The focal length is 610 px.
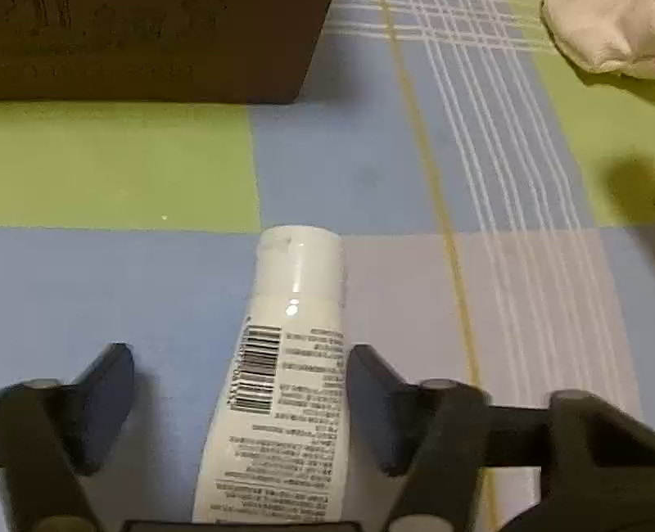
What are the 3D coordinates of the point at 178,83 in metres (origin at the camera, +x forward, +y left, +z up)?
(0.211, 0.053, 0.066)

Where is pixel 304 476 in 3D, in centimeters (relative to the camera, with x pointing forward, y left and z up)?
(13.5, 0.4, -4.9)

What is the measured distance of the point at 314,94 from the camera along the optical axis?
23.9 centimetres

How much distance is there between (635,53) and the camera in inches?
10.46

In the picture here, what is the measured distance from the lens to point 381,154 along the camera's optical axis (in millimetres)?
235

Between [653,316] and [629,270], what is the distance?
23mm

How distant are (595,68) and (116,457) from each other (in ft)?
0.892

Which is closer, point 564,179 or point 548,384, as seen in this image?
point 548,384

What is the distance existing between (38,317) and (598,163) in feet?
0.800

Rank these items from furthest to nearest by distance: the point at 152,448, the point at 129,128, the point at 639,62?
the point at 639,62 → the point at 129,128 → the point at 152,448

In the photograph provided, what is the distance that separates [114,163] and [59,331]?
2.53 inches

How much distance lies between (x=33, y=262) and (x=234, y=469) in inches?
4.08

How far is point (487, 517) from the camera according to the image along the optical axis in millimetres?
188

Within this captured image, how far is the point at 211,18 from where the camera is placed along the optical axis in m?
0.182

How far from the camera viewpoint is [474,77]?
266mm

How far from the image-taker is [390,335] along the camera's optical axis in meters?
0.207

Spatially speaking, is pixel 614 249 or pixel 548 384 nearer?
pixel 548 384

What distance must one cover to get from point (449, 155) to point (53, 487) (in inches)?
8.17

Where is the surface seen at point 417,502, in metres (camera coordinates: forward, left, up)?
(0.071, -0.012, -0.029)

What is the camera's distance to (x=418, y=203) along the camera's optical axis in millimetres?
231

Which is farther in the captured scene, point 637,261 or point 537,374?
point 637,261

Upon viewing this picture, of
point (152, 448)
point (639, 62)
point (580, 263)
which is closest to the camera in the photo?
point (152, 448)

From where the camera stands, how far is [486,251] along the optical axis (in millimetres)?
229
